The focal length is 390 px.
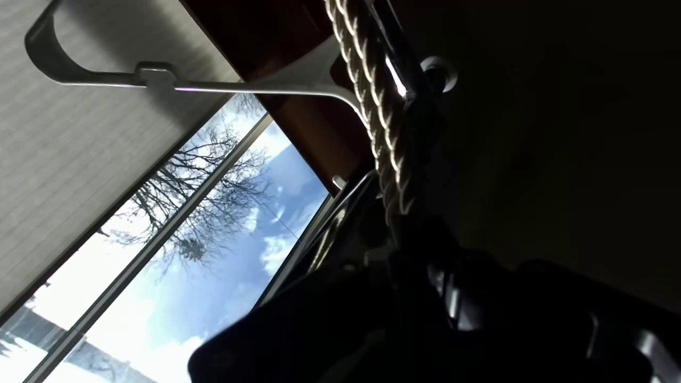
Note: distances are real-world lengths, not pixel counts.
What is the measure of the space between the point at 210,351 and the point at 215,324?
1.07 metres

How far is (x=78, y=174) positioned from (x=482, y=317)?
852 millimetres

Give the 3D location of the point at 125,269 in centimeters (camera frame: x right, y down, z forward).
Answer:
(-48.8, 17.1, 87.1)

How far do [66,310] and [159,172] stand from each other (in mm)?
336

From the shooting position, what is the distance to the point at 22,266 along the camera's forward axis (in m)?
0.70

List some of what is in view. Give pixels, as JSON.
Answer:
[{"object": "hanger", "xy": [213, 86]}]

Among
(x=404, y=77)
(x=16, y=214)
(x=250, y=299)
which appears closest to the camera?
(x=404, y=77)

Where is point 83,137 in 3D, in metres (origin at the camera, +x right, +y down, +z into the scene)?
(-0.504, -0.107, 0.755)

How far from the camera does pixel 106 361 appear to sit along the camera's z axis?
0.87 m

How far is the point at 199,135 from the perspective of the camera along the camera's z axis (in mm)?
1000

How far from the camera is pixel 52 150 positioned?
0.72 metres

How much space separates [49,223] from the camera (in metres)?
0.72

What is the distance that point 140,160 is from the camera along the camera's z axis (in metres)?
0.83

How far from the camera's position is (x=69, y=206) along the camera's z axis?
744mm

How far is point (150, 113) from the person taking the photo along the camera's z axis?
840 mm

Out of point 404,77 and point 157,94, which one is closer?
point 404,77

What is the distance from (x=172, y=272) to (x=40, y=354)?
0.959 feet

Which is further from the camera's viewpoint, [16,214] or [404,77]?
[16,214]
